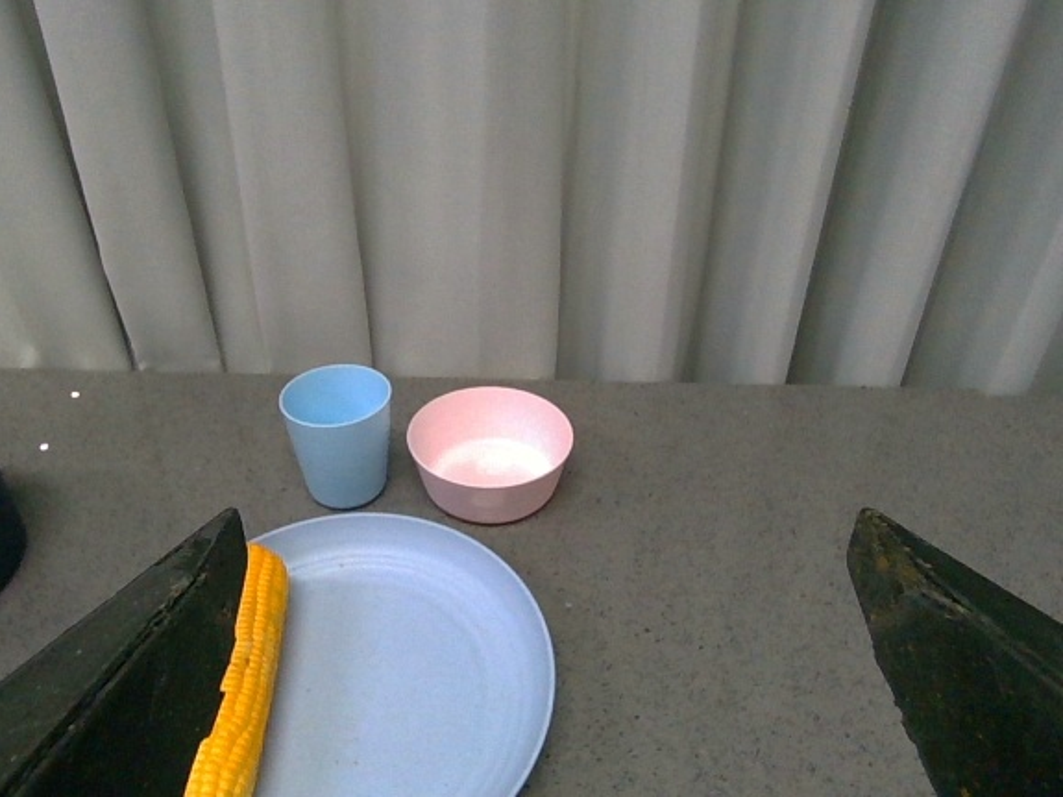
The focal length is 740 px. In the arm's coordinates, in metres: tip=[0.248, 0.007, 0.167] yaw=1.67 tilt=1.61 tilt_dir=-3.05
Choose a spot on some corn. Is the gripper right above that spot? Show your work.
Corn: at (232, 751)
Where the gripper would land: below the image
Offset right in the image ~ -0.123 m
Offset up in the image ~ 0.131 m
Image right, in the arm's axes = (cos(yaw), sin(yaw)) = (cos(1.67), sin(1.67)) = (-0.099, 0.995)
Image up, in the arm's axes = (-sin(yaw), cos(yaw)) = (-0.995, -0.099)
Move = offset right * image right + offset up * image up = -0.123 * (-0.099, 0.995) + 0.131 * (-0.995, -0.099) = (-0.118, -0.135) m
New position = tip + move = (0.248, 0.007) + (-0.118, -0.135) = (0.130, -0.128) m
Distance to move = sqrt((-0.118)**2 + (-0.135)**2) = 0.179 m
Lined up (within 0.02 m)? 0.179 >= 0.02, so no
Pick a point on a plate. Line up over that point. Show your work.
Plate: at (416, 668)
Where the gripper would land: below the image
Offset right in the image ~ -0.047 m
Offset up in the image ~ 0.205 m
Image right, in the arm's axes = (cos(yaw), sin(yaw)) = (cos(1.67), sin(1.67)) = (-0.099, 0.995)
Image up, in the arm's axes = (-sin(yaw), cos(yaw)) = (-0.995, -0.099)
Move = offset right * image right + offset up * image up = -0.047 * (-0.099, 0.995) + 0.205 * (-0.995, -0.099) = (-0.199, -0.067) m
New position = tip + move = (0.248, 0.007) + (-0.199, -0.067) = (0.049, -0.060) m
Distance to move = sqrt((-0.199)**2 + (-0.067)**2) = 0.210 m
Lined up already (within 0.02 m)? 0.210 >= 0.02, so no
